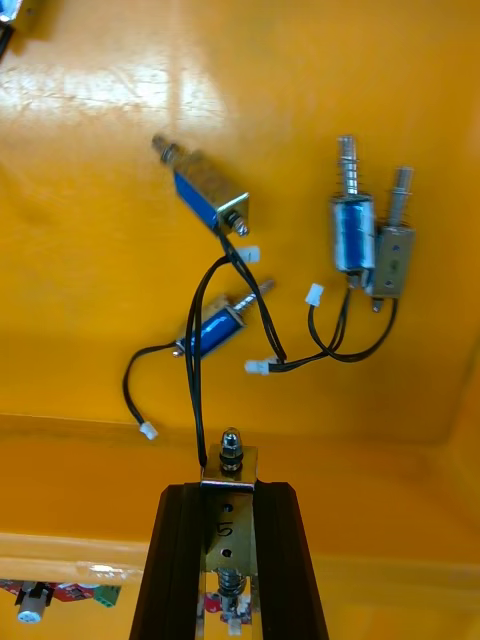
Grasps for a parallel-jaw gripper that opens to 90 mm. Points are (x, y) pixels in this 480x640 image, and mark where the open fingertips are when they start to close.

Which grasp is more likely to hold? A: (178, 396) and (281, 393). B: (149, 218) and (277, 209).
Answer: B

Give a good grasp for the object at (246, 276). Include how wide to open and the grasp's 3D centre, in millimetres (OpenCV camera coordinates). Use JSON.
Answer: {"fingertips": [[154, 341], [281, 180]], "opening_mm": 89, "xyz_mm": [-8, -18, 166]}

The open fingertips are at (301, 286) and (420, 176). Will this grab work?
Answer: Yes

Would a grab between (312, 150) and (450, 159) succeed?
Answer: No

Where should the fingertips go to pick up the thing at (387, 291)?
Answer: [[300, 234], [426, 245]]

